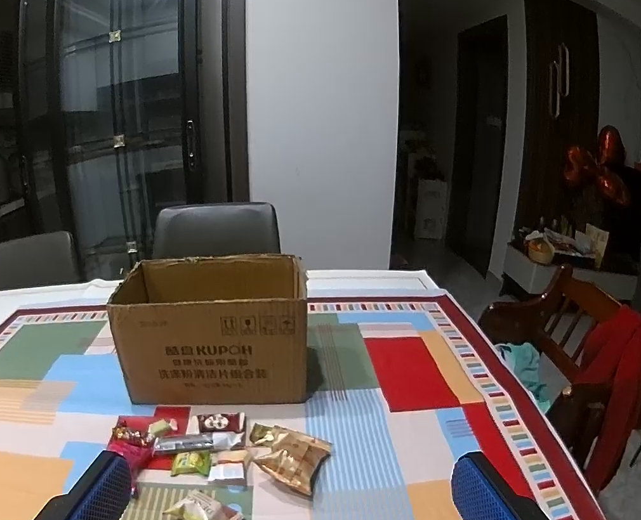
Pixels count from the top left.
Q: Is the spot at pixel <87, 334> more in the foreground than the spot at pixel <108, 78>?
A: yes
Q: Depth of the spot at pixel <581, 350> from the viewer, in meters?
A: Estimated at 0.73 metres.
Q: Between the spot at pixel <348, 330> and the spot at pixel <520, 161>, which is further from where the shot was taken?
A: It's the spot at pixel <520, 161>.
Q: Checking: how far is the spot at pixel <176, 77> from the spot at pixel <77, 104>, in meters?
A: I get 0.48 metres.
